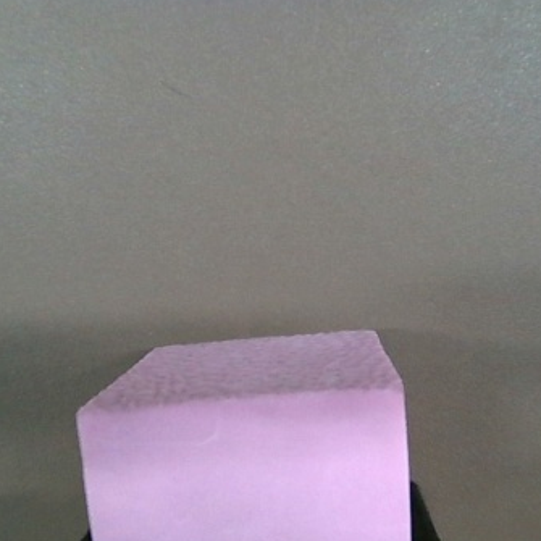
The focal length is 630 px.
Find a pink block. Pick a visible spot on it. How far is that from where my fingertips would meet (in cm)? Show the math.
Where the fingertips would meet: at (269, 506), depth ≈ 16.4 cm
Pink block: at (244, 461), depth ≈ 11.1 cm
Forward = object depth - fingertip depth = 11.1 - 16.4 = -5.3 cm
Right of the fingertips ≈ -0.1 cm
Down from the fingertips ≈ -2.7 cm
Distance = √(forward² + right² + down²) = √((-5.3)² + (-0.1)² + (-2.7)²) = 5.9 cm
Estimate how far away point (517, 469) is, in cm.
18.9
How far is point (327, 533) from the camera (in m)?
0.112
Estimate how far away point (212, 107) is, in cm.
17.7
